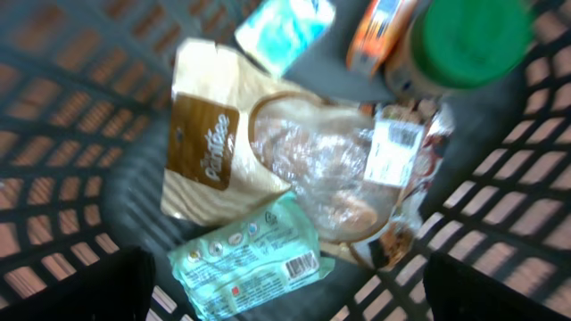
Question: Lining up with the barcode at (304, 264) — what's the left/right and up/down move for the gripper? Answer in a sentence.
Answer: Go 1.5 cm right and 10.7 cm down.

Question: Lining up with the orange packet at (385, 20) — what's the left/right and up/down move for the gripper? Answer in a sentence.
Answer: Go 7.3 cm right and 7.2 cm up.

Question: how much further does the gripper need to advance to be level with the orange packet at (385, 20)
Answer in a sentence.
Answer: That'd be 16.3 cm.

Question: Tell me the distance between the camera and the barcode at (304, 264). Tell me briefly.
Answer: Roughly 23.6 cm.

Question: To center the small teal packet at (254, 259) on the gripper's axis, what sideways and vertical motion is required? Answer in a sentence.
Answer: Shift 2.6 cm left and 10.5 cm down.

